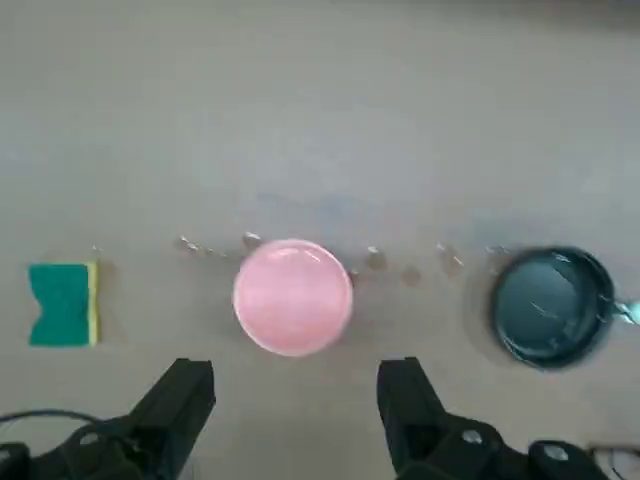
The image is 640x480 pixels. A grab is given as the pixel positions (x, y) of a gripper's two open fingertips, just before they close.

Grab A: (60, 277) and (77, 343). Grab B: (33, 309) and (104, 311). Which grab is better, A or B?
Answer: B

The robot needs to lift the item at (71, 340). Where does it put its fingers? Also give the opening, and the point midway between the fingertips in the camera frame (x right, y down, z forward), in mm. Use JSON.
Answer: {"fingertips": [[33, 304], [105, 304]], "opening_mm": 90, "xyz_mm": [-320, 76, 485]}

